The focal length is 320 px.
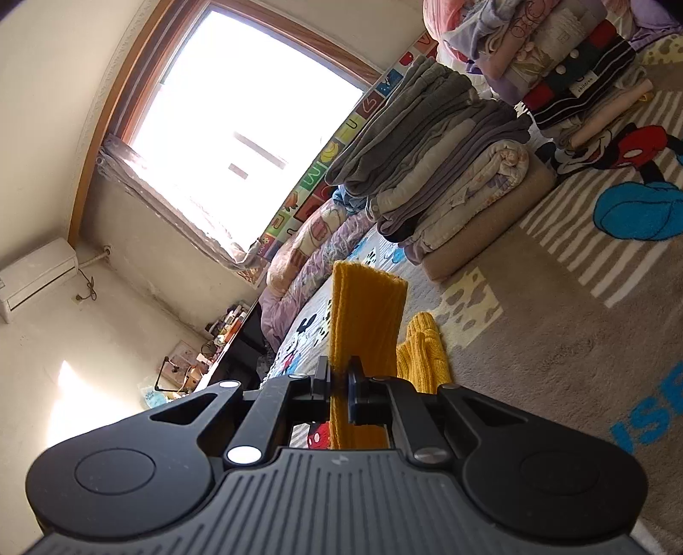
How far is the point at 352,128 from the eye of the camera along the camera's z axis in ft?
5.18

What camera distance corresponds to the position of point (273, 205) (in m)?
1.92

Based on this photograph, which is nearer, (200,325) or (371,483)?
(371,483)

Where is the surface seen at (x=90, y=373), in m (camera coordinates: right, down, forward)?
(-1.626, 0.564, 1.571)

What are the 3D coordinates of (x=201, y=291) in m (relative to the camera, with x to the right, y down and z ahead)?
(-1.035, 0.024, 2.262)

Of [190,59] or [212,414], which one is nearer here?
[212,414]

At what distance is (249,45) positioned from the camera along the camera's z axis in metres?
1.53

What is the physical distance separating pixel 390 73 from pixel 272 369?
62.44 inches

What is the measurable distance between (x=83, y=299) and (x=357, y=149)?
8.103 ft

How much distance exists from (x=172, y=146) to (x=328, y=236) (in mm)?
1395

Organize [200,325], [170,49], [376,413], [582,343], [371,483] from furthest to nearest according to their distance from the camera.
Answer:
[200,325] → [170,49] → [582,343] → [376,413] → [371,483]

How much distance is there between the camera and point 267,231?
6.174ft

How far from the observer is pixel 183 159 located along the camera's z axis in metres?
1.88

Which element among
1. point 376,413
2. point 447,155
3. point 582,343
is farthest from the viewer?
point 447,155

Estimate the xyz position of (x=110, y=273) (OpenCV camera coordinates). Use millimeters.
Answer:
(-1939, -129, 2210)

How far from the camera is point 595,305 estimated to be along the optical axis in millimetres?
195

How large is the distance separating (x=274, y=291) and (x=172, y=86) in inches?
64.42

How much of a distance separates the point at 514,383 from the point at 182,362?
230.0cm

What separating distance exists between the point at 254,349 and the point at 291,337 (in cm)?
124.9

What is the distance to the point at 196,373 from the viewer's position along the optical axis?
1971 millimetres

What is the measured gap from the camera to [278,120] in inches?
68.54

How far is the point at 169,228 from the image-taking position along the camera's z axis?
2.05 m
